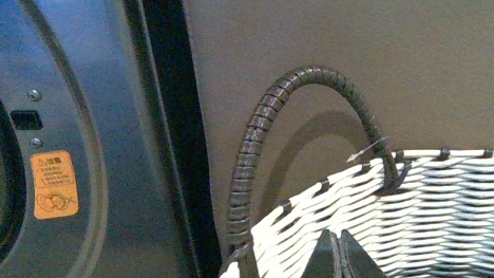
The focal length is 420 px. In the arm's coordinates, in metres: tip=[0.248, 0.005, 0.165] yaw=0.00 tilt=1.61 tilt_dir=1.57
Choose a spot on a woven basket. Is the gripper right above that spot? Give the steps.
Woven basket: at (480, 226)
Spot straight below the gripper: (323, 239)
Offset right in the picture ≈ 0.141 m
Offset up in the picture ≈ 0.190 m
Picture right, in the arm's axes = (cos(yaw), sin(yaw)) = (cos(0.00), sin(0.00)) = (1.000, 0.000)
Picture up, in the arm's axes = (-sin(yaw), cos(yaw)) = (0.000, 1.000)
Move = offset right × picture right + offset up × picture up = 0.141 × (1.000, 0.000) + 0.190 × (0.000, 1.000) = (0.141, 0.190) m
New position = tip + move = (0.248, 0.005) + (0.141, 0.190) = (0.389, 0.195) m
Length of the move = √(0.141² + 0.190²) = 0.237 m
Lined up (within 0.02 m)? 0.237 ≥ 0.02, so no
